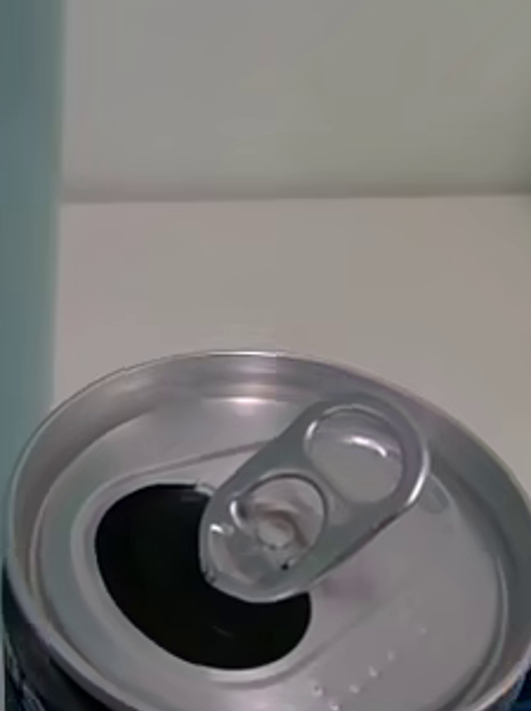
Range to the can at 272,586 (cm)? 8.6 centimeters.
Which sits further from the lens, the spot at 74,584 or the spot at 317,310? The spot at 317,310.
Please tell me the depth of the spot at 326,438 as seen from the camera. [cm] 9.9 centimeters.
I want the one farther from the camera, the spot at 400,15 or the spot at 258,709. The spot at 400,15.
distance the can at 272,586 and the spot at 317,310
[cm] 24.0 centimeters.
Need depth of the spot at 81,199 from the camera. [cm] 37.1 centimeters.
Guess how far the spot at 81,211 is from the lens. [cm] 36.6 centimeters.
